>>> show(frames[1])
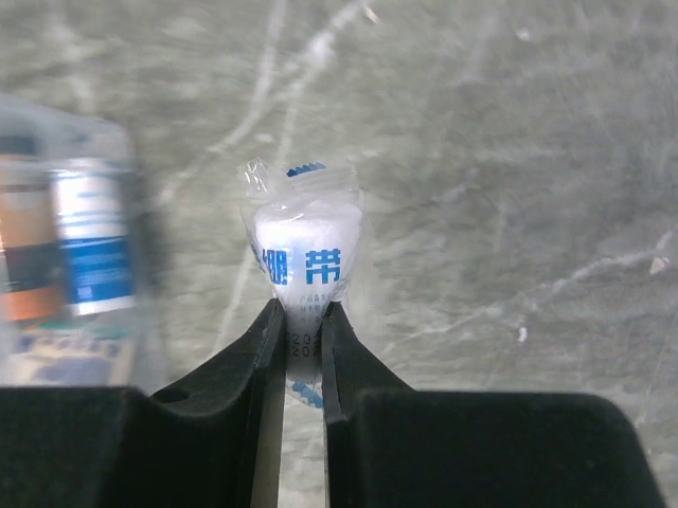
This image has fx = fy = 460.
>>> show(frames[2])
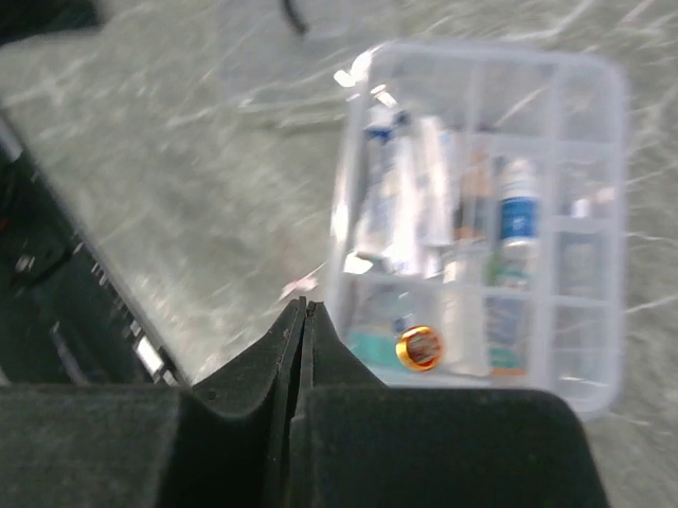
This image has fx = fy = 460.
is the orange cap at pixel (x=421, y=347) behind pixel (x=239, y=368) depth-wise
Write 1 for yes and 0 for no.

1

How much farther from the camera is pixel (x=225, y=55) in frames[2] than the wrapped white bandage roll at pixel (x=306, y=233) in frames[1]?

307 millimeters

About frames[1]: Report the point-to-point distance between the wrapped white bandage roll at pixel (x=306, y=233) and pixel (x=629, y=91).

196 millimeters

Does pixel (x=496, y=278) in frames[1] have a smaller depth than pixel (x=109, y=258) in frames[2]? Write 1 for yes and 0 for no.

1

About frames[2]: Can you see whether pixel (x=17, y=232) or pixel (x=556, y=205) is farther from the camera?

pixel (x=17, y=232)

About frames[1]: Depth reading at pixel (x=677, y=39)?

222 millimeters

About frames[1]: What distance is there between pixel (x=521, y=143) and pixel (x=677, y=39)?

83 millimeters

